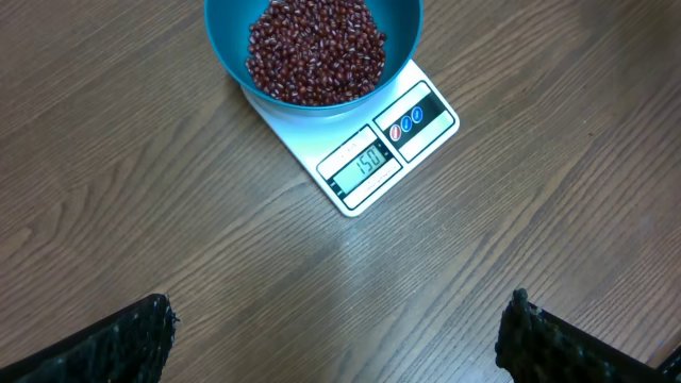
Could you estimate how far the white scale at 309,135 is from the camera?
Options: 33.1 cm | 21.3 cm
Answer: 33.1 cm
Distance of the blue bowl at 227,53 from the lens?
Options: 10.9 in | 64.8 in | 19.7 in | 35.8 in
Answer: 10.9 in
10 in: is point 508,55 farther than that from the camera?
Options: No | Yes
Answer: Yes
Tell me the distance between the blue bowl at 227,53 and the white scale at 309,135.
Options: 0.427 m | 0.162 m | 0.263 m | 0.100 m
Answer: 0.100 m
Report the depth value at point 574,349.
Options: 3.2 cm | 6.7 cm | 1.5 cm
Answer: 6.7 cm
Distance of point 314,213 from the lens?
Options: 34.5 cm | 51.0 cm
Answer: 34.5 cm
